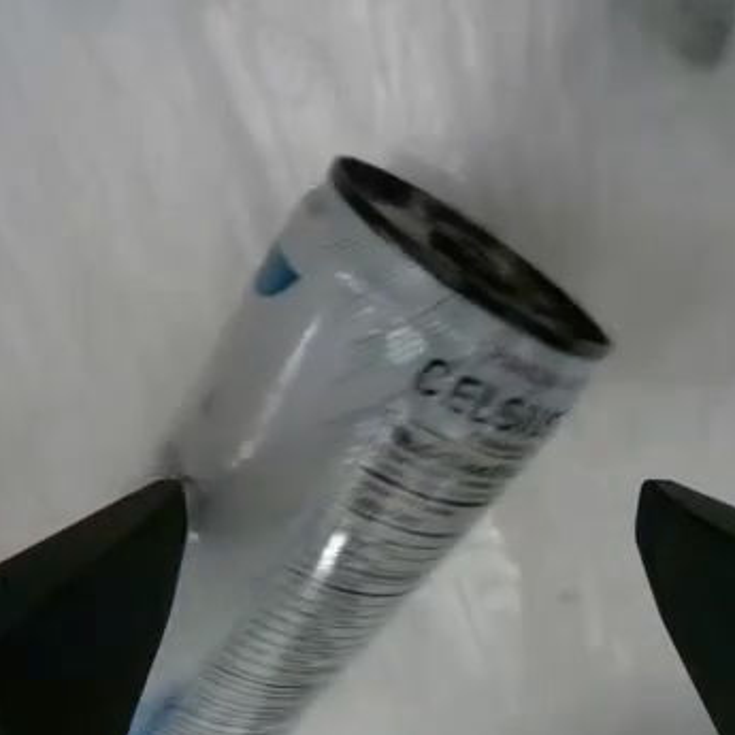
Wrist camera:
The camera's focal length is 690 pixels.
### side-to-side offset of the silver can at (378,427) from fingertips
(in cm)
0.5 centimetres left or so.

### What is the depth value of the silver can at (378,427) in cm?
9.5 centimetres from the camera.

